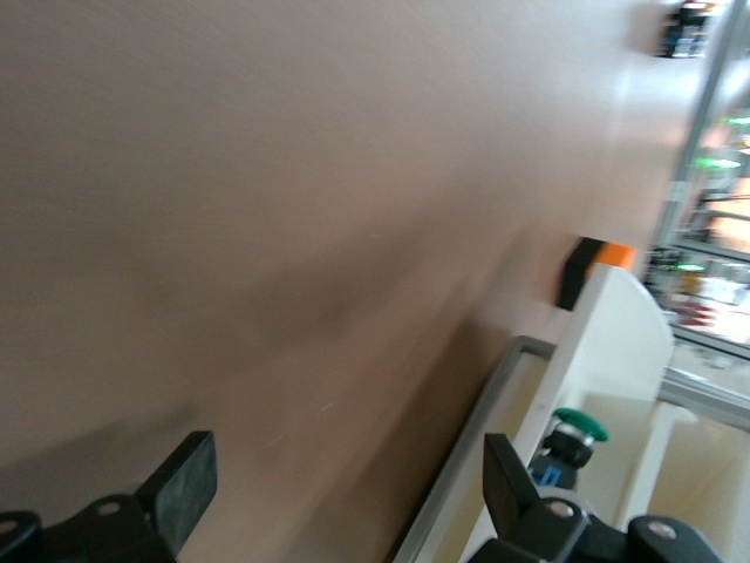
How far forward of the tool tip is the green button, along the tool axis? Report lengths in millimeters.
Along the gripper's pointing direction, the green button lies ahead of the fingertips by 191 millimeters.

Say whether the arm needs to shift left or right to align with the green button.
To bring the tool in line with the green button, nudge it right.

